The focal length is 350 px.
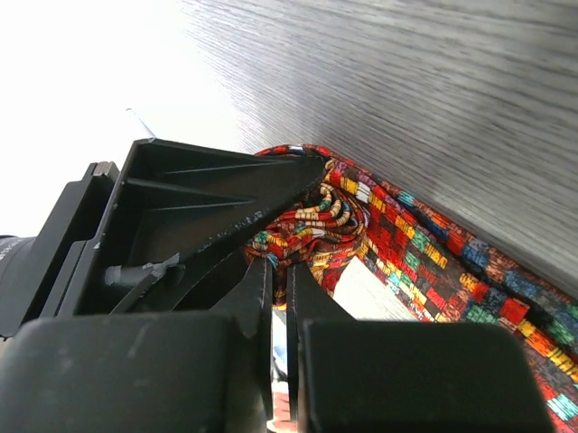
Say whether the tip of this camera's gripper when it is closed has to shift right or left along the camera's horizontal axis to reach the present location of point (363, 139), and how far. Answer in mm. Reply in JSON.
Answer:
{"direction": "right", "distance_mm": 29}

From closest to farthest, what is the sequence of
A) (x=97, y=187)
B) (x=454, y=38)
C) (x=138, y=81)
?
(x=454, y=38), (x=97, y=187), (x=138, y=81)

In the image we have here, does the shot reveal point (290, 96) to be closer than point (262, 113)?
Yes

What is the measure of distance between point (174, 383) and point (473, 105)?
0.280ft

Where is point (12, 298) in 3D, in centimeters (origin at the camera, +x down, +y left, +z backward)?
(2.4, 8.3, -10.4)

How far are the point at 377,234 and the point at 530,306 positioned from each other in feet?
0.184

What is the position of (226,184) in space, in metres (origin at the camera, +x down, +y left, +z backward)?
(-0.013, 0.026, -0.141)

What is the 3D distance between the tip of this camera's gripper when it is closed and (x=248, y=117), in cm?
9.3

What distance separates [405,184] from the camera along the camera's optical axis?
0.119 metres

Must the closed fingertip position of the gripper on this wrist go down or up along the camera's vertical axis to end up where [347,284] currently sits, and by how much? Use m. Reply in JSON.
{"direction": "down", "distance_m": 0.024}

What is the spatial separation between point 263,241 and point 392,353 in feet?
0.341

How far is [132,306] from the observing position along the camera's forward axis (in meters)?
0.104

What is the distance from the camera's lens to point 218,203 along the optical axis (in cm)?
13.3

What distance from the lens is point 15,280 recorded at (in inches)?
4.30

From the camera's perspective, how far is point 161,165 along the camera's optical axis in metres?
0.152

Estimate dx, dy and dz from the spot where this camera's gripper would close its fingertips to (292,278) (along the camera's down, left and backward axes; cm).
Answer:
(0.2, -0.3, 3.5)

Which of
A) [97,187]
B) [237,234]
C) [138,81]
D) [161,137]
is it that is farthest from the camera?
[161,137]

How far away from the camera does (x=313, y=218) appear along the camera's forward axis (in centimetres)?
13.3

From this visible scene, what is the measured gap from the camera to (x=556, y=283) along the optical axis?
90 mm

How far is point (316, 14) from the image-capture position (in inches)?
4.38

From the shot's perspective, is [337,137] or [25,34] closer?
[337,137]

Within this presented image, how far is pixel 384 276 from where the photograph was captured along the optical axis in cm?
14.7

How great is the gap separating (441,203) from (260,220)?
2.35 inches

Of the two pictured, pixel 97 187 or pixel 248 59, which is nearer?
pixel 97 187

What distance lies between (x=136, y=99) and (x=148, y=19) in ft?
0.990

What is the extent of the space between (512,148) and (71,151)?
823 mm

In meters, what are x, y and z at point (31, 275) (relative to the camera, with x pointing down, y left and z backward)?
(0.019, 0.081, -0.109)
